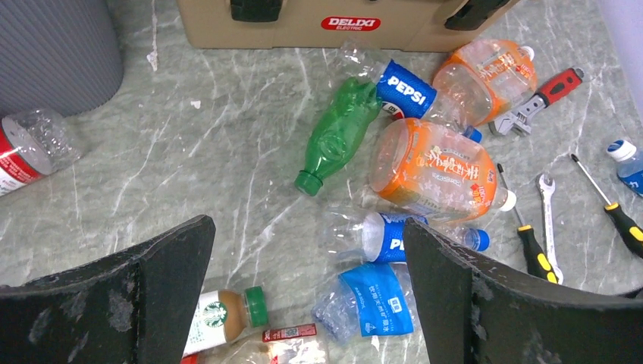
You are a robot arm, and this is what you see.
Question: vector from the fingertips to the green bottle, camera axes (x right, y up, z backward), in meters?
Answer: (0.043, 0.103, -0.247)

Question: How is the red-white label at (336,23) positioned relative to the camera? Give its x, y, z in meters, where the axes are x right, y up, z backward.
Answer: (0.019, 0.200, -0.405)

